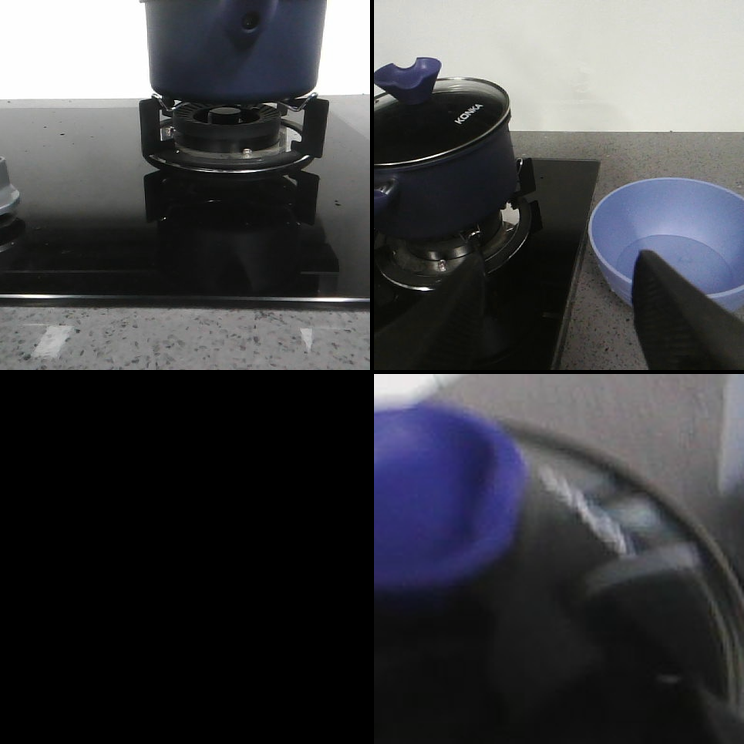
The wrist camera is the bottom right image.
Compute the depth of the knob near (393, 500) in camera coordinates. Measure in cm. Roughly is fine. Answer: 21 cm
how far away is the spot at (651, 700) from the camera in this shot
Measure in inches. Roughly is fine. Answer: 5 in
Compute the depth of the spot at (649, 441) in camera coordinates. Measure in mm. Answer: 539 mm
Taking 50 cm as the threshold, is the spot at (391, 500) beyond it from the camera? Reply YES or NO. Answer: NO
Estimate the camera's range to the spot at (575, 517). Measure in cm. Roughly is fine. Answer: 25 cm
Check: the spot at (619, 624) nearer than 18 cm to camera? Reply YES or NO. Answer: NO
